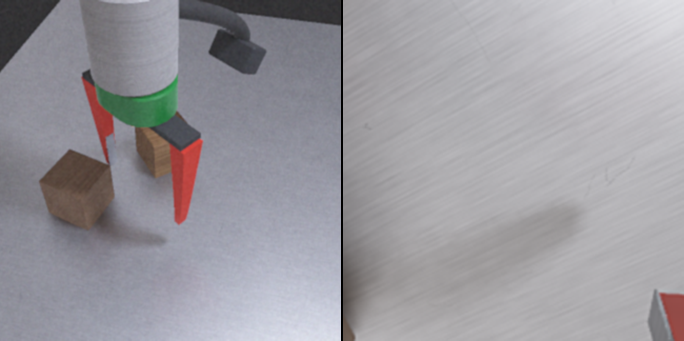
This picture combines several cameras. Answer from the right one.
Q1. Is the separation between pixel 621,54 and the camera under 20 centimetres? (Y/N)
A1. Y.

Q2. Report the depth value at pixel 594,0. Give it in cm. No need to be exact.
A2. 14 centimetres.

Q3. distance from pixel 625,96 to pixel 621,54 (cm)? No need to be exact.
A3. 1 centimetre.

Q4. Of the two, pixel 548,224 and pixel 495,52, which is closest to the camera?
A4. Pixel 495,52.

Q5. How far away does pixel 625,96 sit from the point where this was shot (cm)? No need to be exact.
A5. 15 centimetres.

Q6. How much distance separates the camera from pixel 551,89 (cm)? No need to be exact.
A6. 15 centimetres.

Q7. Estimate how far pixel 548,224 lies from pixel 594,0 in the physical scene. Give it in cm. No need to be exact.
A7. 6 centimetres.

